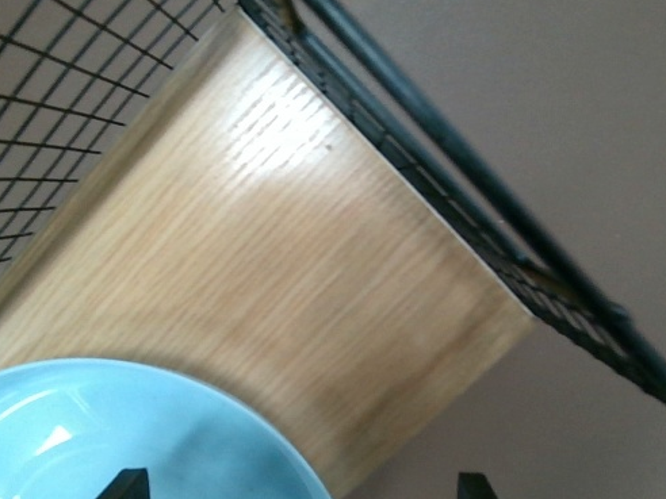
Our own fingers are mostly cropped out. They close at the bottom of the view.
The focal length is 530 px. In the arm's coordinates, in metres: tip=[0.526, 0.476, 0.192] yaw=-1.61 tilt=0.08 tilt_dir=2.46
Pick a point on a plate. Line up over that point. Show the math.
Plate: pixel (16, 452)
Spot straight below the gripper: (319, 432)
Error right in the picture ≈ -0.113 m
Error up in the picture ≈ -0.004 m
Picture right, in the arm's axes = (cos(yaw), sin(yaw)) = (cos(-1.61), sin(-1.61)) = (-0.039, -0.999)
Picture up, in the arm's axes = (-sin(yaw), cos(yaw)) = (0.999, -0.039)
Move = error right * picture right + error up * picture up = -0.113 * (-0.039, -0.999) + (-0.004) * (0.999, -0.039) = (0.000, 0.113) m
Target = tip + move = (0.526, 0.476) + (0.000, 0.113) = (0.526, 0.589) m
Distance to move = sqrt(0.000^2 + 0.113^2) = 0.113 m
Lined up before moving (within 0.02 m)? 0.113 >= 0.02, so no
